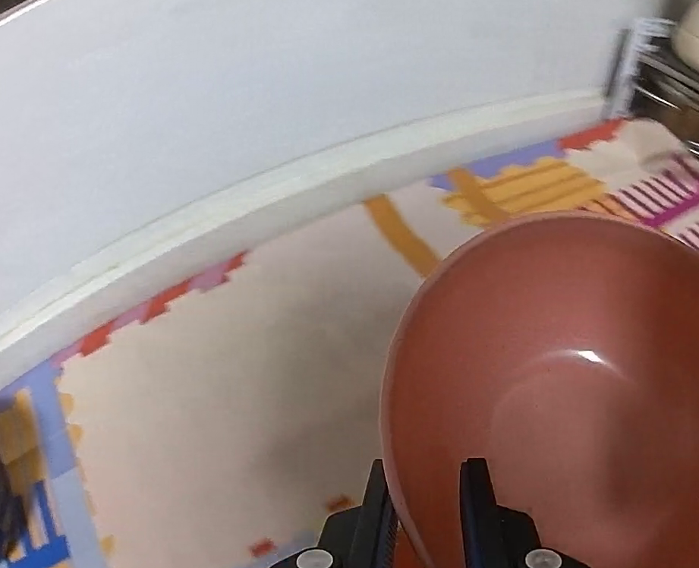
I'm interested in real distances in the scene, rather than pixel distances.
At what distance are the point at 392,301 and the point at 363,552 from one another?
24.0 centimetres

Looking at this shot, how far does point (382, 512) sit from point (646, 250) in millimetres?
110

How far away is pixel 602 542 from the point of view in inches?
4.16

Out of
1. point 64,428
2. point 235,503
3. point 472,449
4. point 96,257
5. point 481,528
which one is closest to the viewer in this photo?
point 481,528

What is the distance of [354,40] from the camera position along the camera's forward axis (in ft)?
0.979

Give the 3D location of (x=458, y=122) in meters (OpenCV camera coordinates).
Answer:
(0.091, -0.146, 0.392)

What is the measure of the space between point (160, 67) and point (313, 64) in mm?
104

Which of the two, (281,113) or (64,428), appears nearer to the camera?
(64,428)

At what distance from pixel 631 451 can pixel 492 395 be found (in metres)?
0.050

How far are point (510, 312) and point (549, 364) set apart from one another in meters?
0.022

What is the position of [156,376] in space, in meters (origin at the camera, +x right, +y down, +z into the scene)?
(-0.126, 0.054, 0.279)

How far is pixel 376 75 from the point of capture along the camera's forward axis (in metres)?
0.327

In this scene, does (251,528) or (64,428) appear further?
(64,428)

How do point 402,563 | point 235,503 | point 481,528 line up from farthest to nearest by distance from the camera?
point 235,503, point 402,563, point 481,528

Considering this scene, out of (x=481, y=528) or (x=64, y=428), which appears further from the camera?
(x=64, y=428)

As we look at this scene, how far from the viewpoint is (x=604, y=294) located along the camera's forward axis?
0.132 metres

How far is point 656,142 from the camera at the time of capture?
0.414m

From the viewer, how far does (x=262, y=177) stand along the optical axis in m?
0.334

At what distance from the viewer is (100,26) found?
0.677ft

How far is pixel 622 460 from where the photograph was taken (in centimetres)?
11.7

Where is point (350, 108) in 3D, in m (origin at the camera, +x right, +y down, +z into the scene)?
(-0.003, -0.133, 0.336)

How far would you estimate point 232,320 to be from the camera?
303 millimetres

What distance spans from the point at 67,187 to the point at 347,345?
0.689ft
